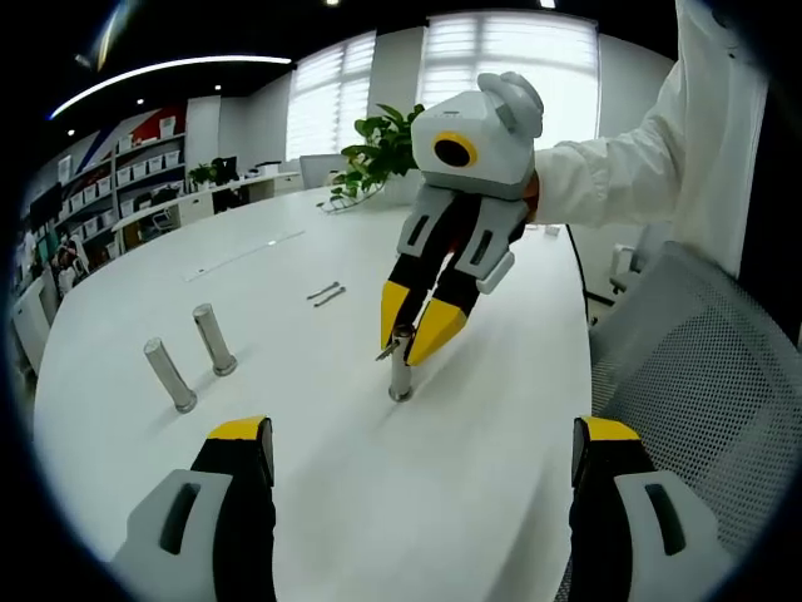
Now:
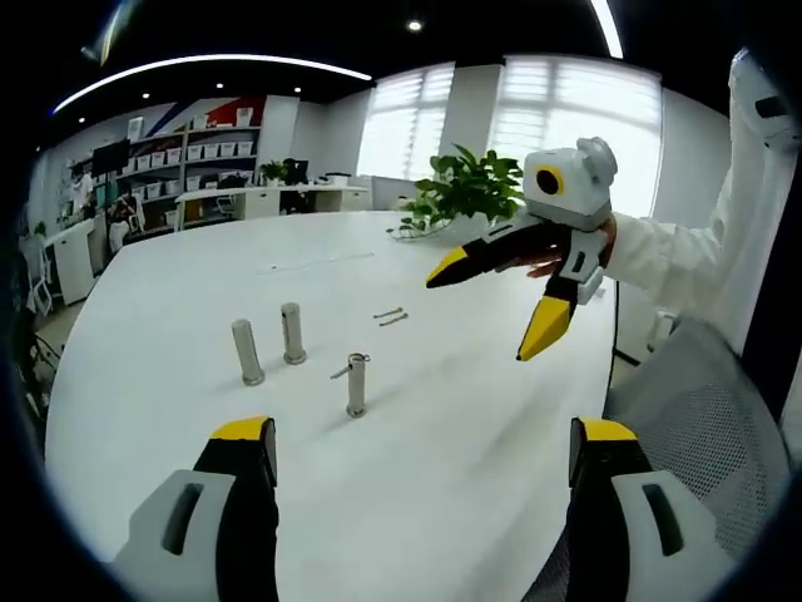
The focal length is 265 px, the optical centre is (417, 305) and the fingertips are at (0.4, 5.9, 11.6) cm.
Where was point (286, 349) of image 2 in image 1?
[212, 360]
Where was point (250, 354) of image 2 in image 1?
[172, 377]
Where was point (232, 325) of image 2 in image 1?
[144, 350]
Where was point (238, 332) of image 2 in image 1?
[153, 357]
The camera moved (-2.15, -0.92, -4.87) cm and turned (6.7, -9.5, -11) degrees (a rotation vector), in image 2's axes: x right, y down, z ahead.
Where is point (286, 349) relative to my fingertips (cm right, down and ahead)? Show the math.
Match in image 1: (212, 360)
Lens distortion: too large to triangulate
Depth: about 25.8 cm
Right of the camera: about -14.1 cm
Down from the camera: about 4.7 cm
From the fingertips = (right, down, depth) - fingertips = (-14.1, 4.7, 25.8) - (0.4, 5.9, 11.6) = (-14.5, -1.2, 14.2) cm
Between the fingers? no
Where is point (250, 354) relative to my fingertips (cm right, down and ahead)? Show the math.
Match in image 1: (172, 377)
Lens distortion: too large to triangulate
Depth: about 21.0 cm
Right of the camera: about -15.7 cm
Down from the camera: about 4.5 cm
From the fingertips = (right, down, depth) - fingertips = (-15.7, 4.5, 21.0) - (0.4, 5.9, 11.6) = (-16.1, -1.4, 9.4) cm
Between the fingers? no
